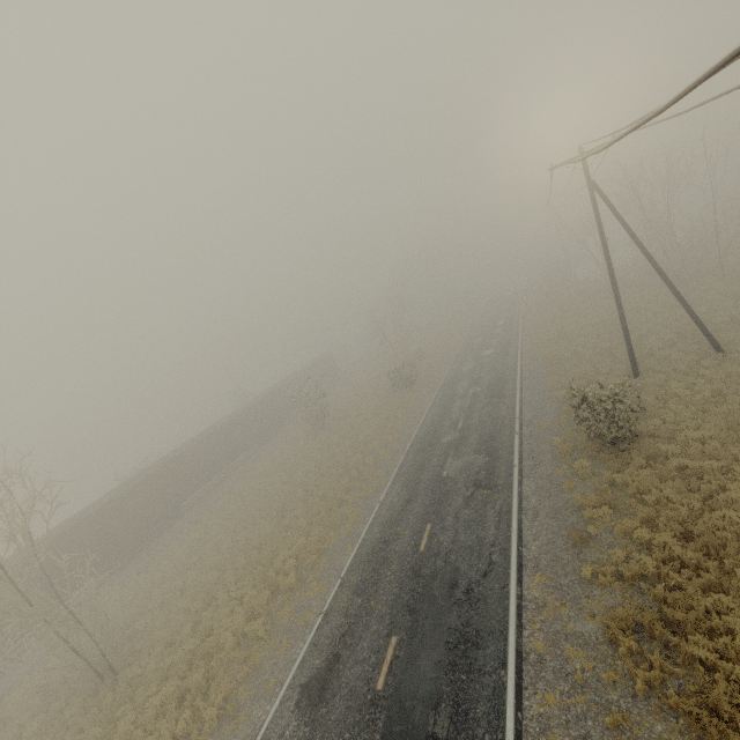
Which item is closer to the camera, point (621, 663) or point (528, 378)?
point (621, 663)

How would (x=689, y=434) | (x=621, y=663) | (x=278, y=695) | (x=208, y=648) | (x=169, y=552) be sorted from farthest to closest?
(x=169, y=552), (x=208, y=648), (x=689, y=434), (x=278, y=695), (x=621, y=663)

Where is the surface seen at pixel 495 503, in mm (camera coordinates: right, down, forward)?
(5285, 5626, 15586)

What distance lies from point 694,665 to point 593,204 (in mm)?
18083

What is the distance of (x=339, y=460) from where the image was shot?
28406 millimetres

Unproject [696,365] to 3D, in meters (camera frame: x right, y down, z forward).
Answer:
(16.53, -0.20, 18.72)

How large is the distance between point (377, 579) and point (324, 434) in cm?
2328

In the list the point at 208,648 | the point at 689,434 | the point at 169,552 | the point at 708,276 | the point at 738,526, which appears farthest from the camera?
the point at 708,276

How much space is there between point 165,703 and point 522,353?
3143 centimetres

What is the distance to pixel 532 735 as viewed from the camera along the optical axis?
8180mm

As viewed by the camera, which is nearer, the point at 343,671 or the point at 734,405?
the point at 343,671

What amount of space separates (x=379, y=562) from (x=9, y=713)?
19.0 meters

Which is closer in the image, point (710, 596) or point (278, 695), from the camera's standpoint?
point (710, 596)

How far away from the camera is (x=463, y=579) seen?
12.6 metres

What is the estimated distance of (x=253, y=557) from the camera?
20562 millimetres

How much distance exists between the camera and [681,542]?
1074 cm

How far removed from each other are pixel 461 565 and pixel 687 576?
635 centimetres

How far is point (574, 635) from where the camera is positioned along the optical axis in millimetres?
9719

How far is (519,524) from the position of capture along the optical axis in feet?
46.1
